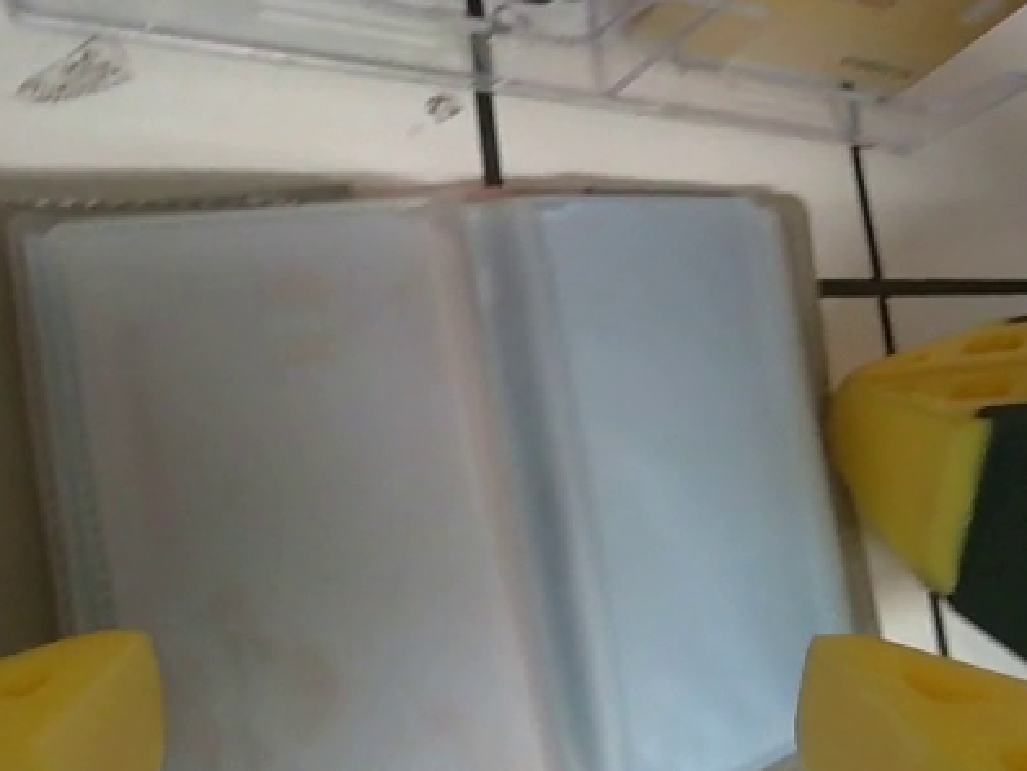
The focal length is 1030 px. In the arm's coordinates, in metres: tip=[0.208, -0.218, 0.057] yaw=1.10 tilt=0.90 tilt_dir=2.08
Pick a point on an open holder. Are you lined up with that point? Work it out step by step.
Open holder: pixel (319, 510)
Going straight down, the gripper lands at: (296, 653)
Error right in the picture ≈ 0.003 m
Error up in the picture ≈ 0.017 m
Picture right, in the arm's axes = (cos(yaw), sin(yaw)) = (cos(1.10), sin(1.10)) = (0.454, 0.891)
Picture up, in the arm's axes = (-sin(yaw), cos(yaw)) = (-0.891, 0.454)
Move = error right × picture right + error up × picture up = 0.003 × (0.454, 0.891) + 0.017 × (-0.891, 0.454) = (-0.014, 0.010) m
New position = tip + move = (0.208, -0.218) + (-0.014, 0.010) = (0.194, -0.208) m
Distance to move = √((-0.014)² + 0.010²) = 0.017 m
Lined up (within 0.02 m)? 0.017 < 0.02, so yes
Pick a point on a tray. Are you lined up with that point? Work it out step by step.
Tray: pixel (241, 3)
Going straight down, the gripper lands at: (296, 653)
Error right in the picture ≈ -0.009 m
Error up in the picture ≈ 0.088 m
Picture right, in the arm's axes = (cos(yaw), sin(yaw)) = (cos(1.10), sin(1.10)) = (0.454, 0.891)
Picture up, in the arm's axes = (-sin(yaw), cos(yaw)) = (-0.891, 0.454)
Move = error right × picture right + error up × picture up = -0.009 × (0.454, 0.891) + 0.088 × (-0.891, 0.454) = (-0.082, 0.032) m
New position = tip + move = (0.208, -0.218) + (-0.082, 0.032) = (0.126, -0.186) m
Distance to move = √((-0.082)² + 0.032²) = 0.088 m
Lined up (within 0.02 m)? 0.088 ≥ 0.02, so no
